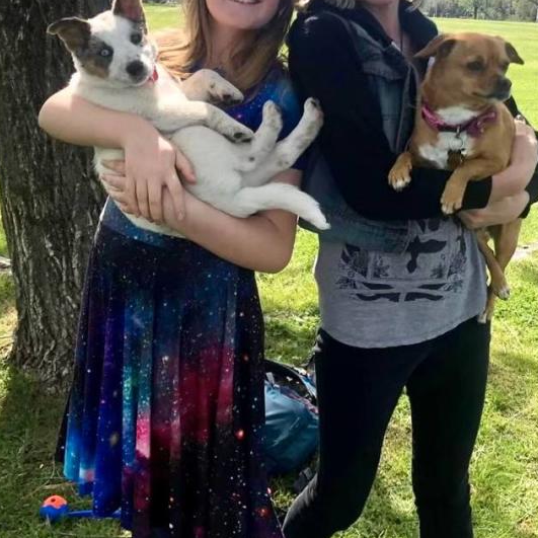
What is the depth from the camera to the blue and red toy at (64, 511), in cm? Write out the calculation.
Edges: (39, 513), (117, 513)
Actual span across the line of sight ≈ 32.2 cm
Apparent span = 117 - 39 = 78 px
Focal length ≈ 660 px
Distance from the camera = focal length * actual span / apparent span = 660 * 32.2 / 78 = 272.5 cm
